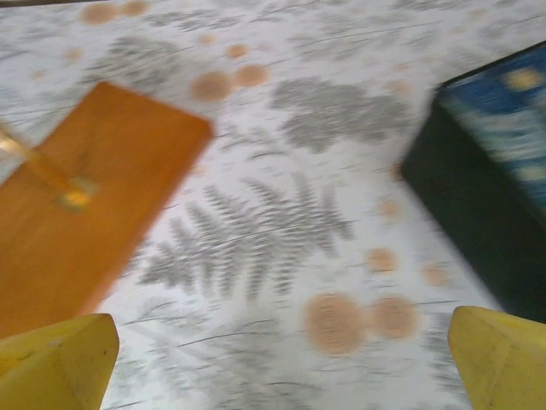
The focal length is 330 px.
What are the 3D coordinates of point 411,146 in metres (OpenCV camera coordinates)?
(0.099, -0.043, 0.241)

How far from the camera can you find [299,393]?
0.205 m

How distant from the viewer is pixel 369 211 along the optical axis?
259mm

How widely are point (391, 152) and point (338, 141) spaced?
0.046m

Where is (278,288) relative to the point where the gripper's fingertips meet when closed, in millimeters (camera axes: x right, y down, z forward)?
(0, 24, 140)

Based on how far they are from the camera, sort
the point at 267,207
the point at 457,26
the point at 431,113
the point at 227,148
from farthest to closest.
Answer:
the point at 457,26
the point at 227,148
the point at 267,207
the point at 431,113

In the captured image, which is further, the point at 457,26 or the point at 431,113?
the point at 457,26

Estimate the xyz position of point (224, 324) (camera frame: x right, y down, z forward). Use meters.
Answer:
(-0.035, 0.080, 0.224)

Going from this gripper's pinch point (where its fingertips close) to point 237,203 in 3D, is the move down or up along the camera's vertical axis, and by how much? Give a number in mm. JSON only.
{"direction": "up", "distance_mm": 36}

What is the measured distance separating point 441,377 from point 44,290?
264mm

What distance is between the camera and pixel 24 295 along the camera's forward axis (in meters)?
0.218

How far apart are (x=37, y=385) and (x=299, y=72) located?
320mm

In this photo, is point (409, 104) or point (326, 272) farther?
point (409, 104)

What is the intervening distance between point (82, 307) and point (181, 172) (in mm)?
117

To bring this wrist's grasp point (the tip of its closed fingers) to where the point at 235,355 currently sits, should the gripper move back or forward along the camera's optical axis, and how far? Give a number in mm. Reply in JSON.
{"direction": "forward", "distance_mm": 121}

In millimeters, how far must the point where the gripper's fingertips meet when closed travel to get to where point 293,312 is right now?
138

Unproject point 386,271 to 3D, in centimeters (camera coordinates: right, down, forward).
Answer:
(7.9, 4.7, 23.8)

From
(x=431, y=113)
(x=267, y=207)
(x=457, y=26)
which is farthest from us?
(x=457, y=26)

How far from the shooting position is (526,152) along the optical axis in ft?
0.587

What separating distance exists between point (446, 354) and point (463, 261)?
0.218 ft

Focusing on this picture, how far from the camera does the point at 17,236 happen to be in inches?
9.33

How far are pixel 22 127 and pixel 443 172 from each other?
0.359 m

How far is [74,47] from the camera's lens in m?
0.352

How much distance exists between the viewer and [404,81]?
12.61 inches

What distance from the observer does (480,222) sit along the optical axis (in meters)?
0.207

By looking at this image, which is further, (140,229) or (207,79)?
(207,79)

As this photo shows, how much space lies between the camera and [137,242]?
246 mm
